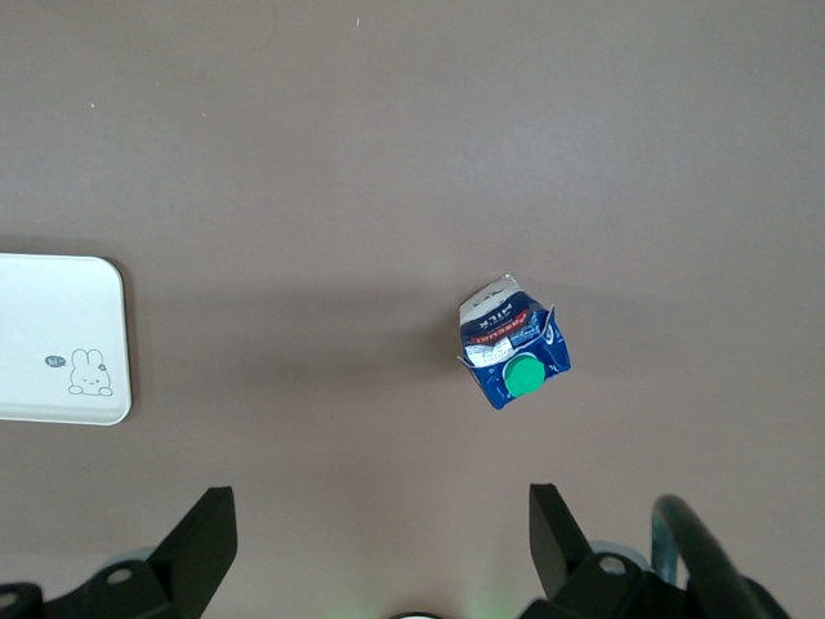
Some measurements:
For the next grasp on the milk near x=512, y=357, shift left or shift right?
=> right
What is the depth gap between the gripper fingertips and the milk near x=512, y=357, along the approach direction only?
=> 24.3 centimetres
